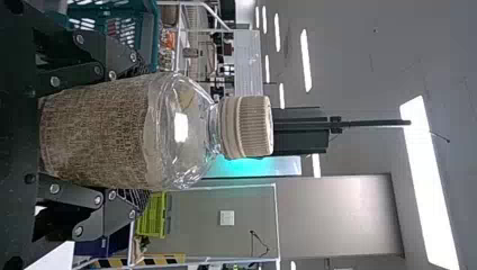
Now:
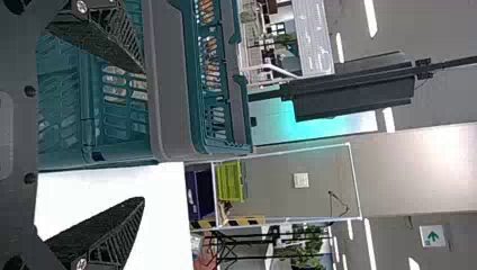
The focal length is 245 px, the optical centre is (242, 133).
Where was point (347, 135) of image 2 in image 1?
[274, 176]
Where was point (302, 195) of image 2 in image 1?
[225, 233]
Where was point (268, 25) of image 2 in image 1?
[221, 64]
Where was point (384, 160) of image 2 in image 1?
[304, 203]
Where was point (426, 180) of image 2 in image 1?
[338, 224]
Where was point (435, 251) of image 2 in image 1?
out of view
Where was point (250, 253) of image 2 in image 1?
out of view
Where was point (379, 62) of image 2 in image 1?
[302, 113]
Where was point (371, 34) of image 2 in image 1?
[307, 89]
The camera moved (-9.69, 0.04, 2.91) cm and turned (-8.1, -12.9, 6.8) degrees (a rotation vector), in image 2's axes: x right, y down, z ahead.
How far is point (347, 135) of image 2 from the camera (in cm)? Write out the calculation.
Match in image 1: (274, 176)
Lens distortion: small
Corrected for the turn = (274, 176) rotated by (8.1, 12.9, -6.8) degrees = (335, 135)
Shift in x = 335 - 347 = -12 px
Pixels from centre = 335 - 242 = 93 px
Depth = (focal length * move right - pixels from centre * move ahead) / shift = (245 * (-9.69) - 93 * 2.91) / (-12) = (-2374.05 - 270.63) / (-12) = -2644.68 / (-12) = 220.4 cm
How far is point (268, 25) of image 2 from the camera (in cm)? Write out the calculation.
Match in image 1: (221, 64)
Lens distortion: small
Corrected for the turn = (221, 64) rotated by (8.1, 12.9, -6.8) degrees = (266, 24)
Shift in x = 266 - 268 = -2 px, too small to triangulate
Depth by eye: about 858.2 cm
